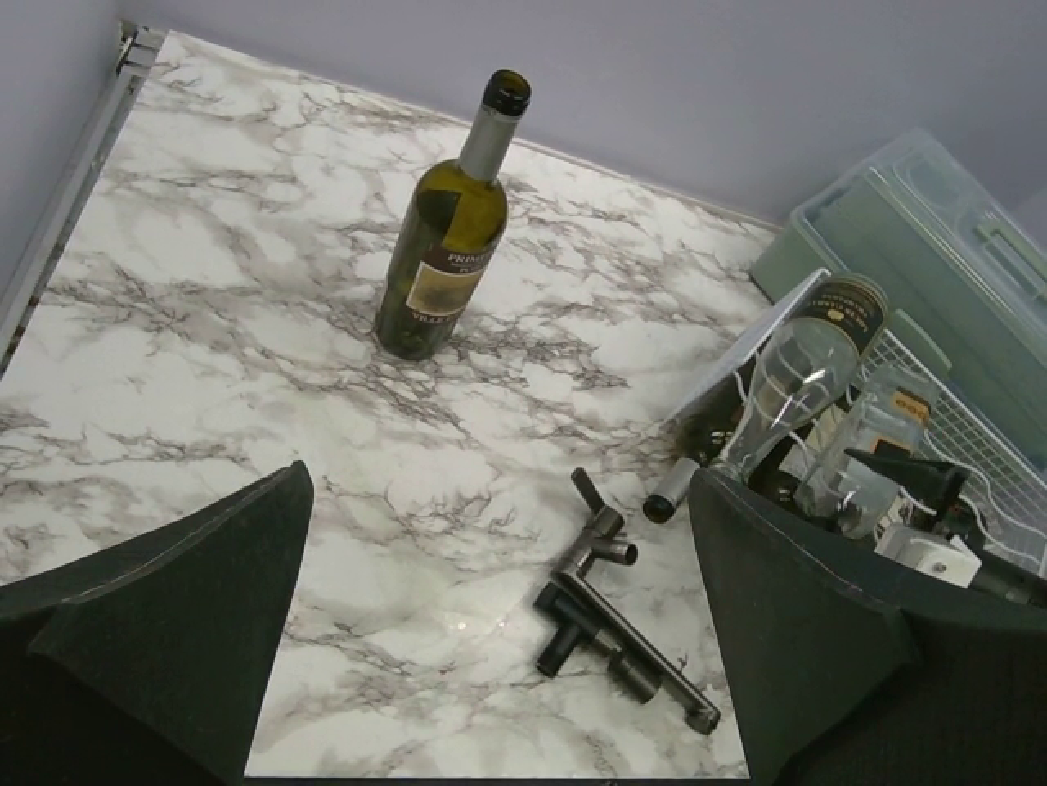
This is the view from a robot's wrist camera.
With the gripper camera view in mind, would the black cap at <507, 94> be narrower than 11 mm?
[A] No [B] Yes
A
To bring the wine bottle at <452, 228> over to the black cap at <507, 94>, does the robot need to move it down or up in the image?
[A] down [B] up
B
